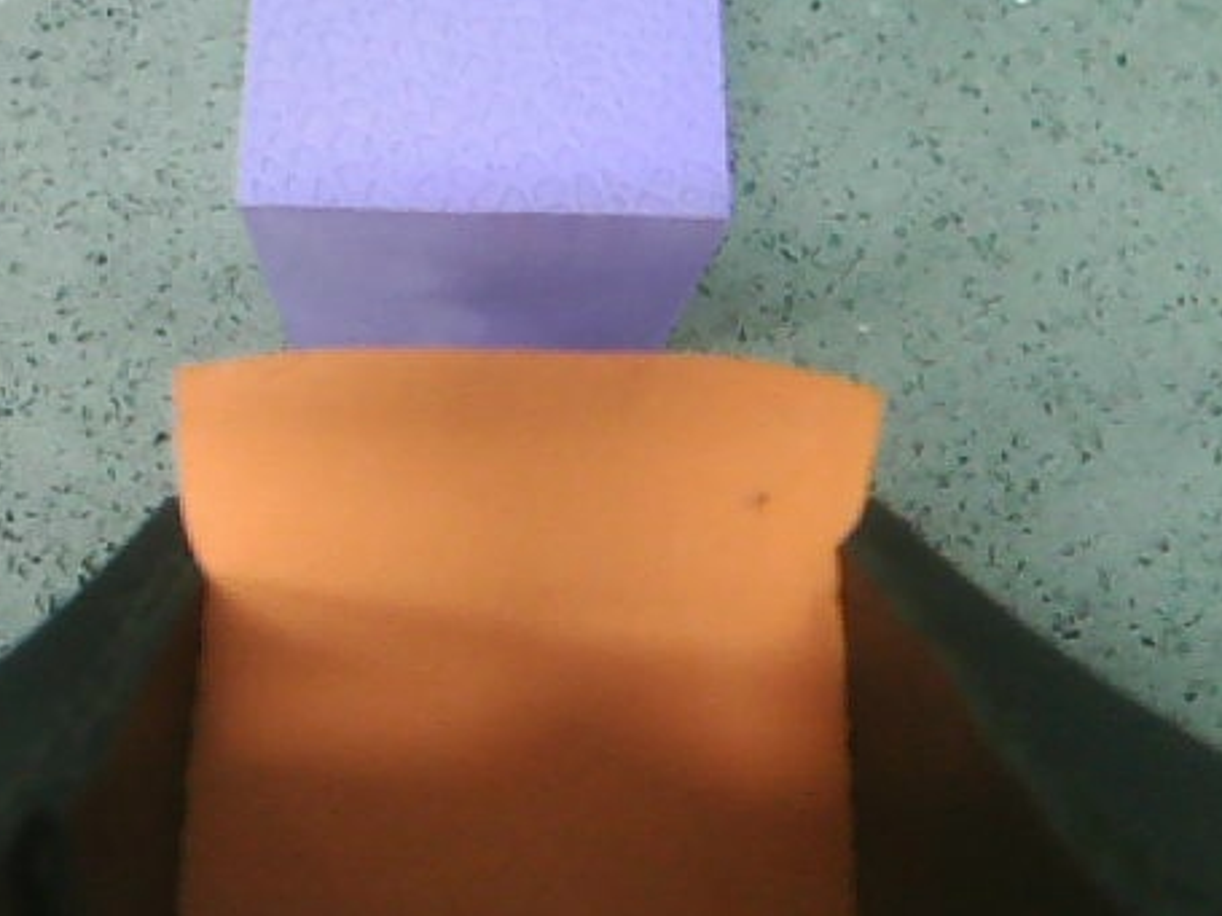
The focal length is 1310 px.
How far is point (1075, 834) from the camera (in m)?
0.07
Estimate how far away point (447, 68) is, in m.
0.17
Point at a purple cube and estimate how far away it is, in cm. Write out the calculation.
Location: (490, 151)
Opposite edges: (249, 69), (722, 73)
Apparent size = sqrt((722 - 249)**2 + (73 - 69)**2) = 473 px
True size ~ 5.9 cm
Depth = focal length * true size / apparent size = 1310 * 5.9 / 473 = 16.3 cm
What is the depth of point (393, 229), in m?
0.16
